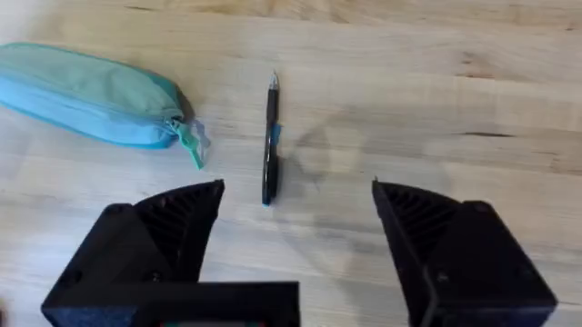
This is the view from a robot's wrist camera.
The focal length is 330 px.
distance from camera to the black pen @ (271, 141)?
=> Maybe 36.8 cm.
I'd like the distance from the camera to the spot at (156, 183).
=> Close to 38.9 cm.
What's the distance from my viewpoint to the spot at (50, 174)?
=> That's 40.0 cm.
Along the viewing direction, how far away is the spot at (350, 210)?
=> Looks like 37.1 cm.
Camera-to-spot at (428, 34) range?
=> 35.2 cm or so.
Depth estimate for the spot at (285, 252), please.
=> That's 38.1 cm.
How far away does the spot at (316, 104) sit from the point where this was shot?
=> Looks like 36.7 cm.
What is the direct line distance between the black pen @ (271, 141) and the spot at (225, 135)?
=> The distance is about 5.4 cm.
